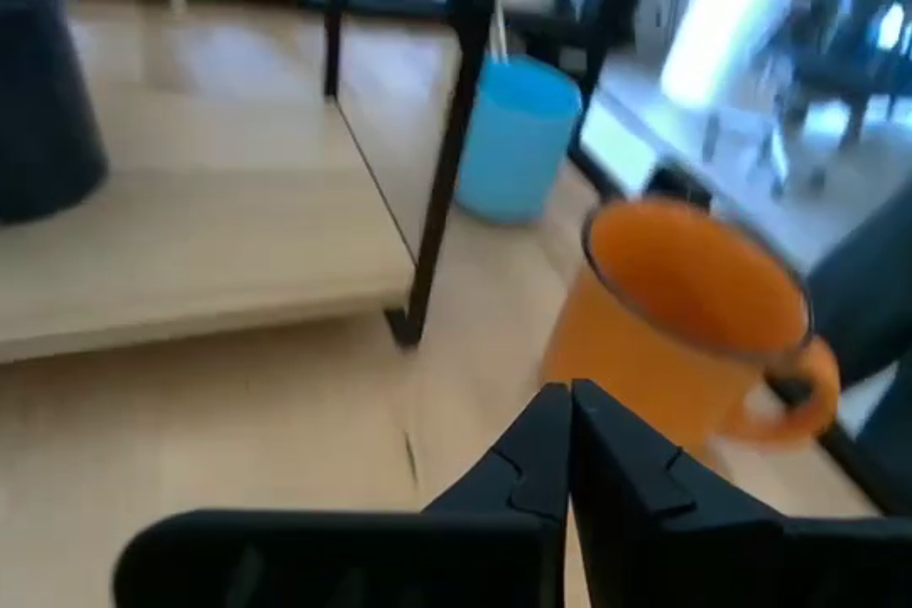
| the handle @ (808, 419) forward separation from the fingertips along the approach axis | 12.8 centimeters |
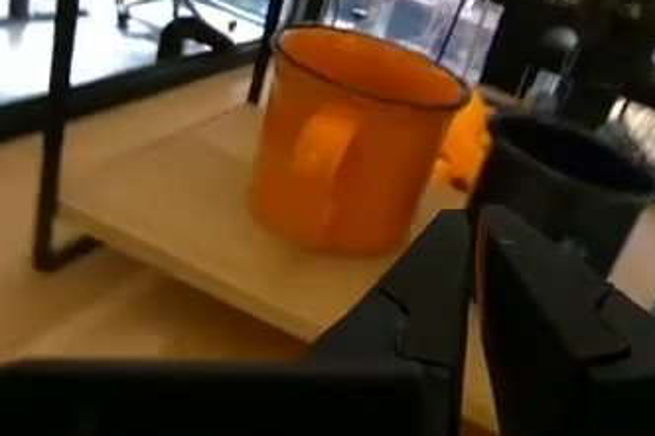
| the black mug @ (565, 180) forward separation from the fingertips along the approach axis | 17.8 centimeters |
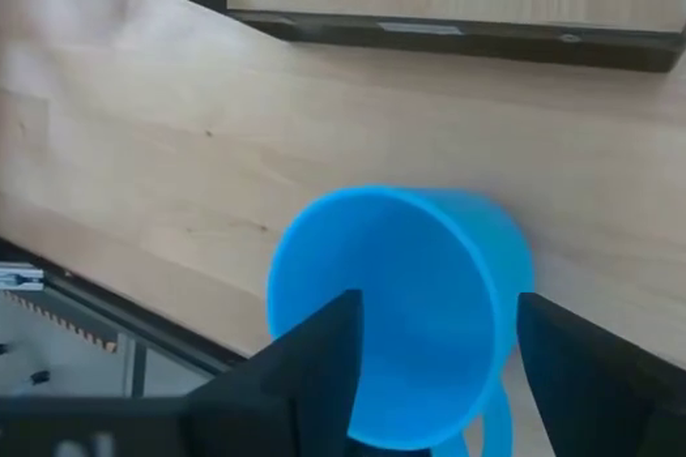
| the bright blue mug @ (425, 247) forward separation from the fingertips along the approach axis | 9.5 centimeters |
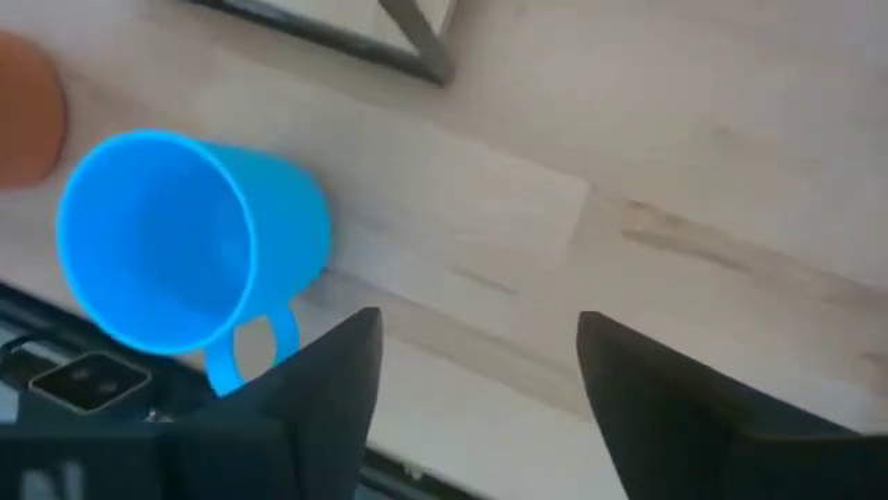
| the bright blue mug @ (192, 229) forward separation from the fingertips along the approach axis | 13.5 centimeters |
